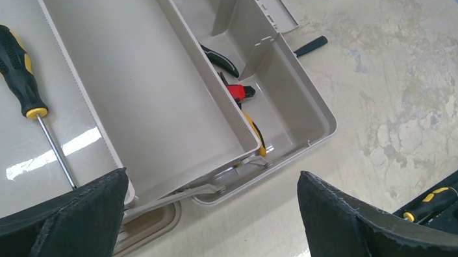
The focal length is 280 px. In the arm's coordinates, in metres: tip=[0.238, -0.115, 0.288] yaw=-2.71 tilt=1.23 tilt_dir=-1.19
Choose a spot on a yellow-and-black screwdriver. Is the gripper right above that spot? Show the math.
Yellow-and-black screwdriver: pixel (8, 56)
Where the gripper would land: (194, 217)
Error right in the image: about -0.157 m
Error up in the image: about 0.101 m
Image right, in the arm's axes = (cos(yaw), sin(yaw)) = (cos(-2.71), sin(-2.71)) = (-0.908, -0.418)
Image up, in the arm's axes = (-sin(yaw), cos(yaw)) = (0.418, -0.908)
Move = error right * image right + error up * image up = -0.157 * (-0.908, -0.418) + 0.101 * (0.418, -0.908) = (0.185, -0.026) m
New position = tip + move = (0.238, -0.115) + (0.185, -0.026) = (0.423, -0.141) m
Length of the move = sqrt(0.185^2 + (-0.026)^2) = 0.187 m
Lined up (within 0.02 m)? 0.187 >= 0.02, so no
